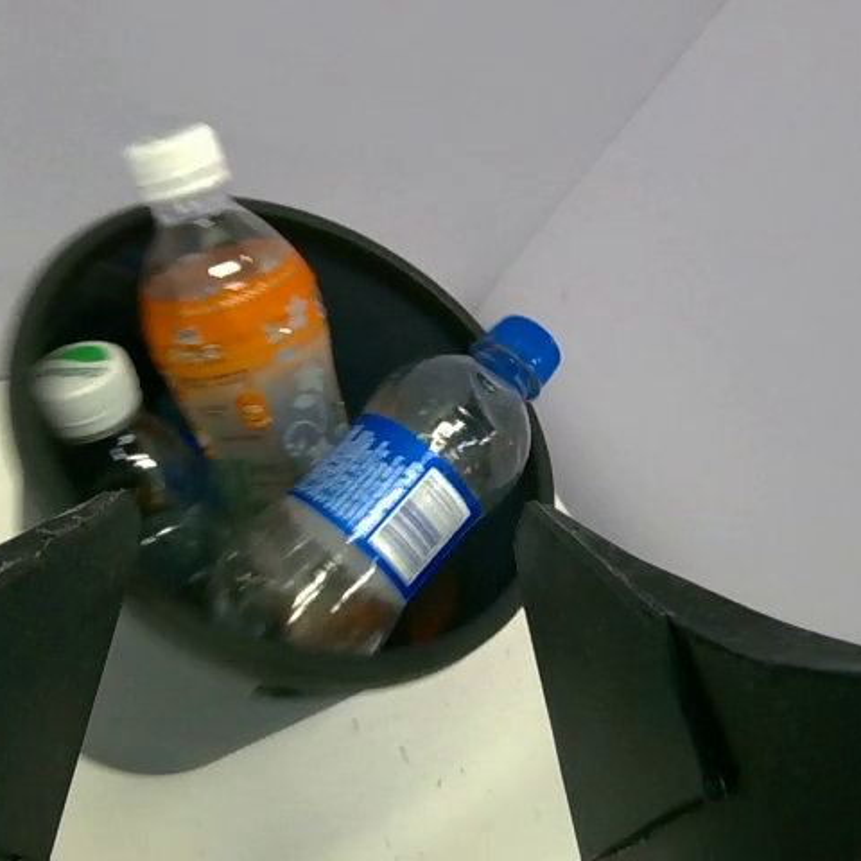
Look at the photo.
Relative to the gripper's fingertips, the closer of the bin at <406, 305> and the orange bottle at <235, 341> is the orange bottle.
direction to move the dark bottle at <119, 440> to reach the bin at <406, 305>, left or right: right
Toward the bin at <406, 305>, the dark bottle at <119, 440> must move in the image in this vertical direction: up.
from the camera's view, the dark bottle at <119, 440> is, relative to the blue-labelled bottle at <390, 503>, on the left.
